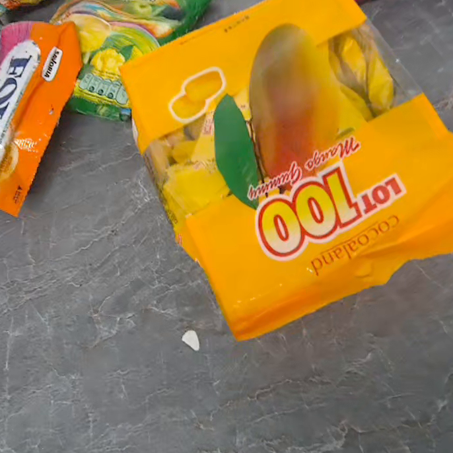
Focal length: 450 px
The yellow mango pack would fall on which page of a book spread, right or left, if the image is printed mirrored?
Answer: left
Is the yellow mango pack closer to the image's right edge than to its left edge?
Answer: yes
